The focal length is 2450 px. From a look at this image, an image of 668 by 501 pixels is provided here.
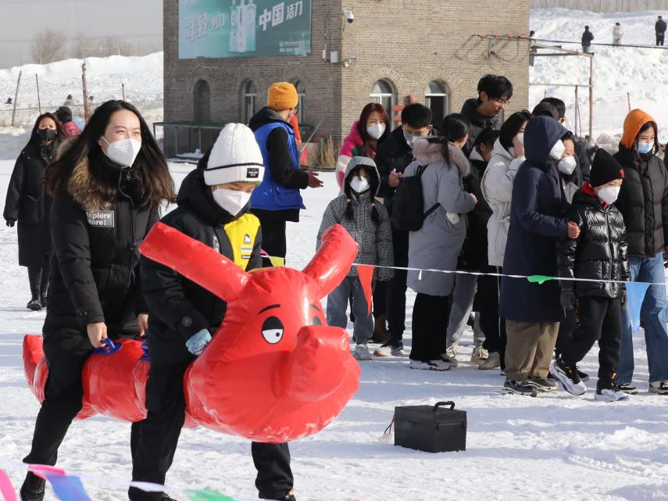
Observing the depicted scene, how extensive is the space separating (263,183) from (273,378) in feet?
34.7

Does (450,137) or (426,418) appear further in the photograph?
(450,137)

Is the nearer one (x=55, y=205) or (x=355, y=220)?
(x=55, y=205)

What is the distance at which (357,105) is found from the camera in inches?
3142

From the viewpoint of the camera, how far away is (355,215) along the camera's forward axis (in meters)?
20.5

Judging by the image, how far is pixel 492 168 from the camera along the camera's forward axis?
60.1ft

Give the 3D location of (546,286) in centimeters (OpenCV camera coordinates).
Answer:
(151, 25, 1738)

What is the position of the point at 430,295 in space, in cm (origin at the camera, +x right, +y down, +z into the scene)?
(77, 36, 1973)

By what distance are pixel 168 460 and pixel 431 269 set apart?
950 cm

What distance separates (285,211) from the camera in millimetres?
19728

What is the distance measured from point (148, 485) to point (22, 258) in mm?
16287

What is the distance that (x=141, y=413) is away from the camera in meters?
10.5

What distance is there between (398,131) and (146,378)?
36.1 feet

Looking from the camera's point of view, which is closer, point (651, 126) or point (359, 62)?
point (651, 126)

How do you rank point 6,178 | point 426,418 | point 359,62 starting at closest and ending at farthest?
point 426,418, point 6,178, point 359,62

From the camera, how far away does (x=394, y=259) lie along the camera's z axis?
69.3 feet

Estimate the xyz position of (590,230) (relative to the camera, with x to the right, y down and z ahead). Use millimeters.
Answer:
(1750, -133, 16753)

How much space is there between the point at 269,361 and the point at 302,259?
22251mm

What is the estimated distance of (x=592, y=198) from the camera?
16895mm

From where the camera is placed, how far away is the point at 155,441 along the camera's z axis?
10.00 meters

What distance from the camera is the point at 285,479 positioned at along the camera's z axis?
10446 mm

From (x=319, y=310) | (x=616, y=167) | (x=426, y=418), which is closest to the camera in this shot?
(x=319, y=310)

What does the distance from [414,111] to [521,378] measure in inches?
150
